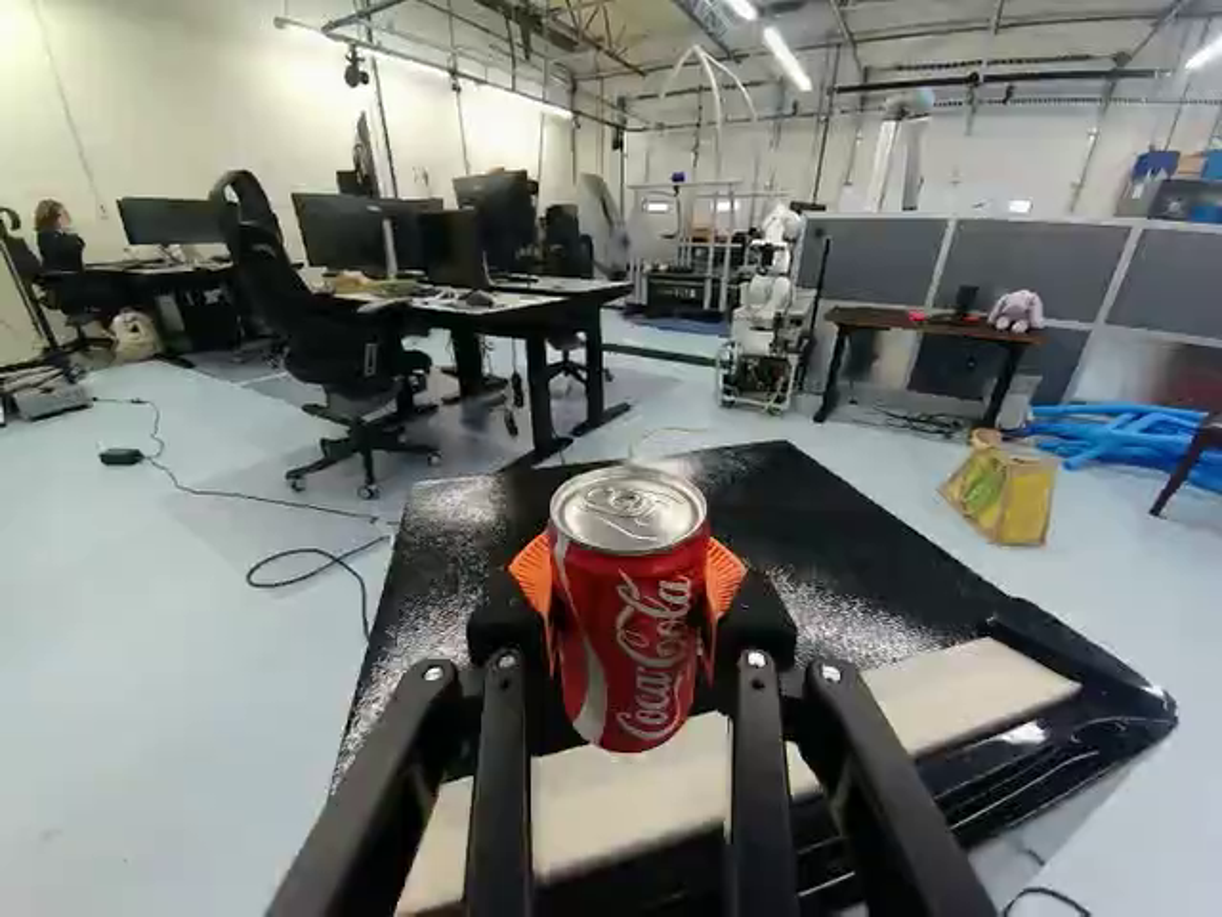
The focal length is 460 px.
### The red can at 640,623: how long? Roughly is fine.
0.11 m

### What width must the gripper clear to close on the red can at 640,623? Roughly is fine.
0.04 m

